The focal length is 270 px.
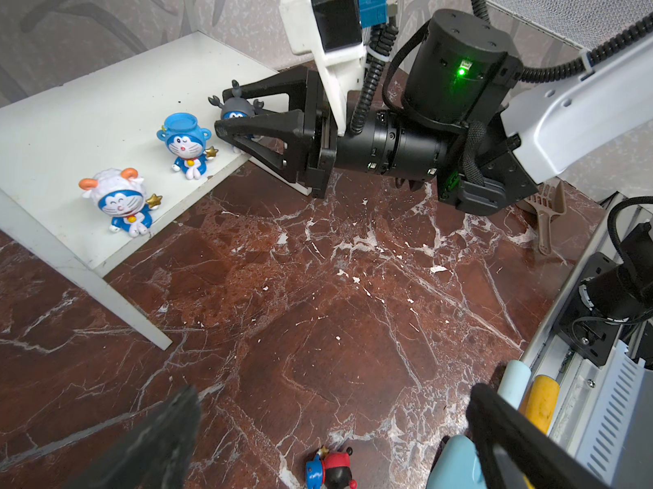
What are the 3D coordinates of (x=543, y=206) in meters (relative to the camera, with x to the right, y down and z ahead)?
(0.426, -0.069, 0.525)

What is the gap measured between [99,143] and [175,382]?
23.8 centimetres

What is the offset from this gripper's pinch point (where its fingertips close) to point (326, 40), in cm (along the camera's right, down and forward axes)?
(-0.2, -16.9, 7.5)

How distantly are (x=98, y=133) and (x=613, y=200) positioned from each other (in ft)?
2.877

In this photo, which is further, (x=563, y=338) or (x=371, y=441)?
(x=563, y=338)

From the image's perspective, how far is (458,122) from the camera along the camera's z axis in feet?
0.735

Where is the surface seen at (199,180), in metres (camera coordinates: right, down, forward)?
(-0.111, -0.053, 0.245)

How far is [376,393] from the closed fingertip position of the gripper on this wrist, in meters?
0.264

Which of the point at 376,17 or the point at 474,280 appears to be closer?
the point at 376,17

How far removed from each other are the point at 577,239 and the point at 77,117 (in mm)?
740

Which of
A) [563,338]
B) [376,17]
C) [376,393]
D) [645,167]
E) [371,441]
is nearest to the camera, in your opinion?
[376,17]

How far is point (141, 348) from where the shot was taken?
1.054 feet

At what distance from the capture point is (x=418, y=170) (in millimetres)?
257

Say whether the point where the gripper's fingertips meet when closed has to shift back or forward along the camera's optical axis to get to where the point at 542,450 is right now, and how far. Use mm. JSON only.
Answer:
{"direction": "back", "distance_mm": 32}

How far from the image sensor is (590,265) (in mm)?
452

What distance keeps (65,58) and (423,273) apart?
643 mm

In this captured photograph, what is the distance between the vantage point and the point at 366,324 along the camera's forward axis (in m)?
0.365

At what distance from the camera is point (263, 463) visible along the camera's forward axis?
0.281m

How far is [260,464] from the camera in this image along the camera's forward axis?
0.919 ft

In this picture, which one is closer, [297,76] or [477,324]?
[297,76]

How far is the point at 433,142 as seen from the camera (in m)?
0.243

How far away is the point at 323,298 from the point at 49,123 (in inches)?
12.81

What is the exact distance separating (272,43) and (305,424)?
725 millimetres

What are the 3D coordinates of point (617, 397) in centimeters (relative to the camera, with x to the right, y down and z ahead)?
(38.3, 18.9, 35.1)

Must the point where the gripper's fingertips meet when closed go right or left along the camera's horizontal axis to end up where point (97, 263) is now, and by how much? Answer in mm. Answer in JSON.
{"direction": "left", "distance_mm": 161}

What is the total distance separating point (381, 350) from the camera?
0.351 m

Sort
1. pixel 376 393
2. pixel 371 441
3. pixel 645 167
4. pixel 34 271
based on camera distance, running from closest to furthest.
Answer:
pixel 371 441 → pixel 376 393 → pixel 34 271 → pixel 645 167
